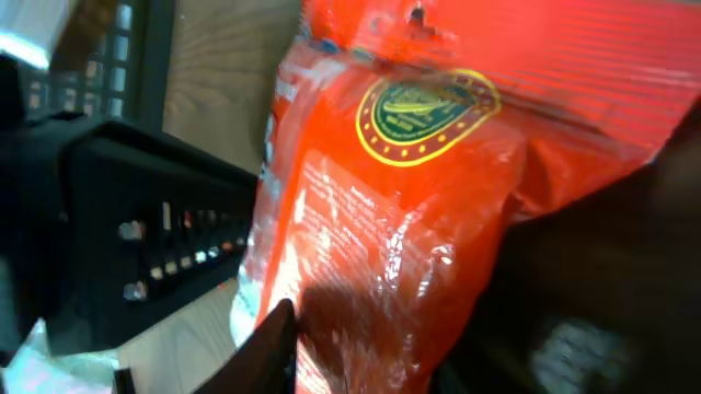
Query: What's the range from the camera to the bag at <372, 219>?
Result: 77 millimeters
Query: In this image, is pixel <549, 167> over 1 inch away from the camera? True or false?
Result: True
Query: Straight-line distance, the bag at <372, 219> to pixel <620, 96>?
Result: 53 millimeters
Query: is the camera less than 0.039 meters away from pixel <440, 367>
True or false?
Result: False
